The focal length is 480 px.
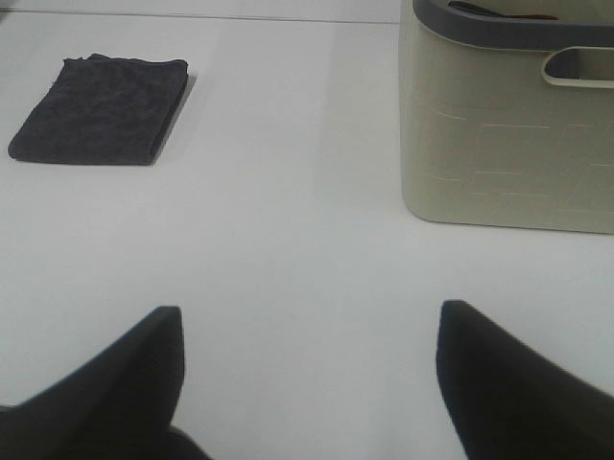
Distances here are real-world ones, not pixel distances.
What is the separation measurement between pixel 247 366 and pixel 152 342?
27.8cm

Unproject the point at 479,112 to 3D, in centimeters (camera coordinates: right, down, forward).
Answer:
(11.8, -6.9, 33.1)

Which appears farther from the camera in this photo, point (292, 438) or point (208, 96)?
point (208, 96)

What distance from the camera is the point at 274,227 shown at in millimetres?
445

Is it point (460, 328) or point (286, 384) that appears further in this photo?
point (286, 384)

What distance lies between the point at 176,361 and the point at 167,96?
1.604 feet

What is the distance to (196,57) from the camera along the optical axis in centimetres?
62.9

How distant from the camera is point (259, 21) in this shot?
68.6 centimetres

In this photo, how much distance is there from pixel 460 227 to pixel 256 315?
0.199m

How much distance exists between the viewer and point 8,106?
571 millimetres

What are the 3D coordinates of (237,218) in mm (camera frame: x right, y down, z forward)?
(-66, 5, 453)

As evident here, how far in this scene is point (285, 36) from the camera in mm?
658

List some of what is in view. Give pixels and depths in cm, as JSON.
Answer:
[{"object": "towel", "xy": [99, 109], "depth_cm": 54.1}]

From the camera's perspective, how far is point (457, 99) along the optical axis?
327mm

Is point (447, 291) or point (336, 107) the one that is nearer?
point (447, 291)

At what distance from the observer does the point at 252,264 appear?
418 millimetres

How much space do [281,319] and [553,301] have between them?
218 mm

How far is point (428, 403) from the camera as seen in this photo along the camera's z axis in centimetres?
33.9
